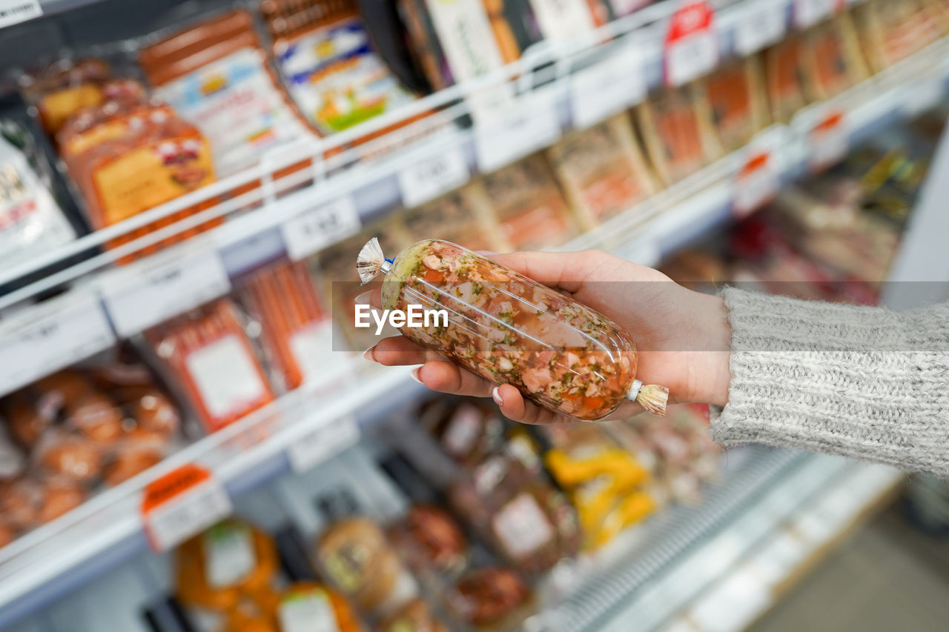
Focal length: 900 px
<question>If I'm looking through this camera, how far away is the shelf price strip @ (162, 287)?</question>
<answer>23.4 in</answer>
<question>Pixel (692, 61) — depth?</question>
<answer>30.0 in</answer>
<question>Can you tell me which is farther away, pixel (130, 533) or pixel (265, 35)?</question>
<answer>Pixel (265, 35)</answer>
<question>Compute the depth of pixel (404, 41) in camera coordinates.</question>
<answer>30.2 in</answer>
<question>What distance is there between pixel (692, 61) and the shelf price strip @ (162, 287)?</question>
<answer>18.4 in</answer>
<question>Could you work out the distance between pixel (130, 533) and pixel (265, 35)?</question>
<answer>15.9 in</answer>
